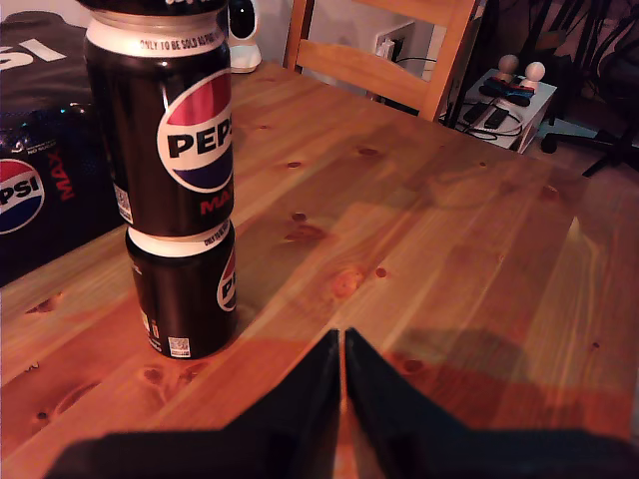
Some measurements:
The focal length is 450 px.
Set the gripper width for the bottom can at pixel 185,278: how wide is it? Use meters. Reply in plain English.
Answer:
About 0.060 m across.
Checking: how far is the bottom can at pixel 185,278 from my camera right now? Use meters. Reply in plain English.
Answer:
Estimated at 0.270 m.
